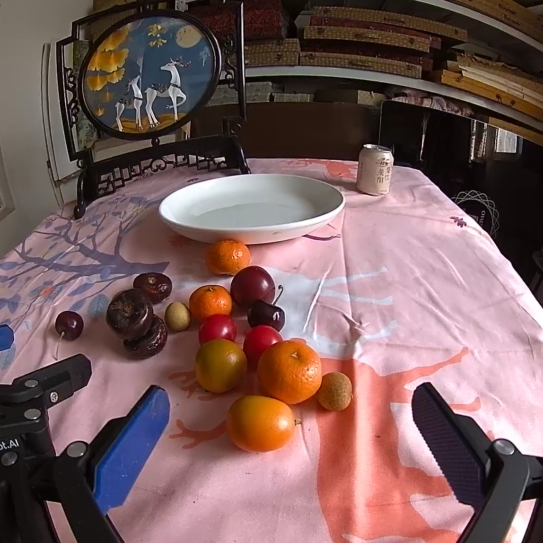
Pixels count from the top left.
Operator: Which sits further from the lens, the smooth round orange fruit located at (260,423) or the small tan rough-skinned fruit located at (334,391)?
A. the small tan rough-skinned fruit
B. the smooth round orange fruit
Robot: A
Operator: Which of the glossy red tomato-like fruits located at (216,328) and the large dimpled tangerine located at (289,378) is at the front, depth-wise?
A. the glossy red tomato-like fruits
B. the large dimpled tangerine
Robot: B
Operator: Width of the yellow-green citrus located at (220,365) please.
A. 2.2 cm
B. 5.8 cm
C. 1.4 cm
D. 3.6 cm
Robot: D
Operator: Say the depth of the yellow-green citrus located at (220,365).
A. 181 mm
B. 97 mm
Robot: A
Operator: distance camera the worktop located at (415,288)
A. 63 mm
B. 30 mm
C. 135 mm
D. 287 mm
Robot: D
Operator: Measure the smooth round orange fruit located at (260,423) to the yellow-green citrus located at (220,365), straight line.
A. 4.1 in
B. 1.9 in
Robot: B
